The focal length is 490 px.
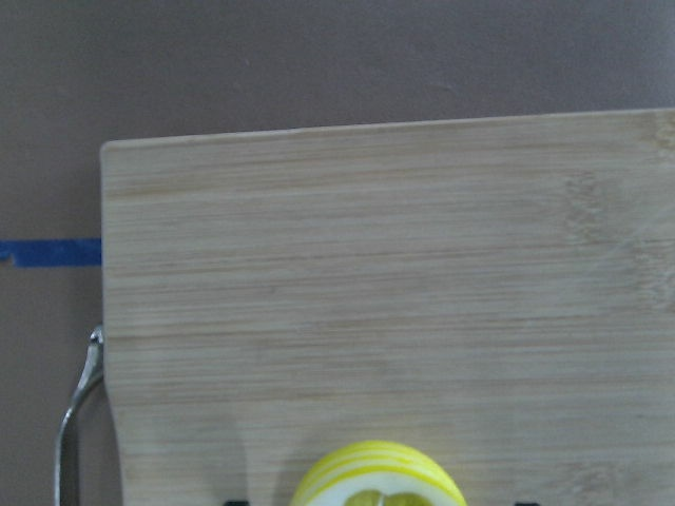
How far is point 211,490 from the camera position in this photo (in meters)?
0.163

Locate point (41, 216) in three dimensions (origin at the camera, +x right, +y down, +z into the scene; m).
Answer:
(-0.109, -0.013, 0.179)

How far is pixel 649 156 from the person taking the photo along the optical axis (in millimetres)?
161

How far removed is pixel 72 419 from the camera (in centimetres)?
17.6

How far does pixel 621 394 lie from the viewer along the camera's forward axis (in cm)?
16.1

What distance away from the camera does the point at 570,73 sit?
0.172 m

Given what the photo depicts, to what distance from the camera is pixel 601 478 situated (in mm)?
160

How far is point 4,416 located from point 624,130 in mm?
240

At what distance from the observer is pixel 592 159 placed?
0.162 m

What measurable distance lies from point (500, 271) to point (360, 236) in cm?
4.8

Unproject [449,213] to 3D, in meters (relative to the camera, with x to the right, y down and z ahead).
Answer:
(0.037, -0.013, 0.163)

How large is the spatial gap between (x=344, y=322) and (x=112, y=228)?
0.084m

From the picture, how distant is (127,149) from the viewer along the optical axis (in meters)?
0.164

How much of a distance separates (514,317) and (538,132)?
6.2 centimetres

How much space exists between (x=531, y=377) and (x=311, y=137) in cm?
10.8

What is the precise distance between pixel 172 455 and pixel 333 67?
146mm

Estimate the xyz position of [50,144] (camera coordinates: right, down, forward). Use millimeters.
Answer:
(-106, -39, 179)

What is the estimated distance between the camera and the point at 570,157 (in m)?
0.162
